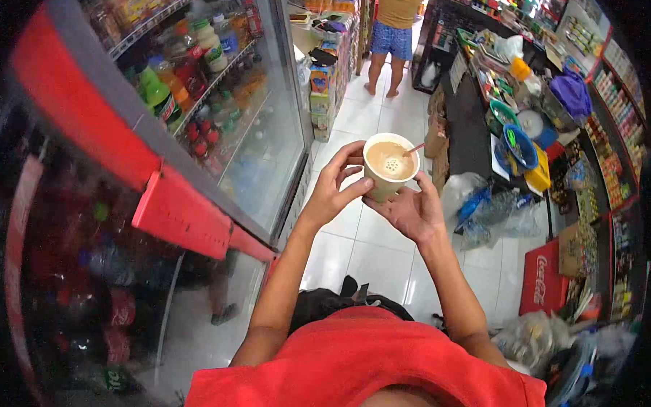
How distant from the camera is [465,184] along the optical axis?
0.86 m

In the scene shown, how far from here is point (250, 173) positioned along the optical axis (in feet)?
3.05

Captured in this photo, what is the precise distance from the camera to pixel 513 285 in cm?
122.2

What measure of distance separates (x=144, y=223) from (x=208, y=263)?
3.223ft

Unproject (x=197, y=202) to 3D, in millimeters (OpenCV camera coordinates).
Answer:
(-204, -1, 314)

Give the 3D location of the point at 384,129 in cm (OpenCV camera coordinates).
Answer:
(51.2, -64.1, 180.2)

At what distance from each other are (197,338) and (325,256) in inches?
40.31

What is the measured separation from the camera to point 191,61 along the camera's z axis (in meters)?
0.38

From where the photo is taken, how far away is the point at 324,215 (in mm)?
302

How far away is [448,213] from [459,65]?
1090mm

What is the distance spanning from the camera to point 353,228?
141.9 cm

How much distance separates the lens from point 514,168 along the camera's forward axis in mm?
654

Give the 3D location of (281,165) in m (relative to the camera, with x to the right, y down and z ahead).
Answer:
(-0.224, -0.193, 1.112)

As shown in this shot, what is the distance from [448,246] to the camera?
310 mm

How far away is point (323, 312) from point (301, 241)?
21.1 centimetres

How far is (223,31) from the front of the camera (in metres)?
0.43
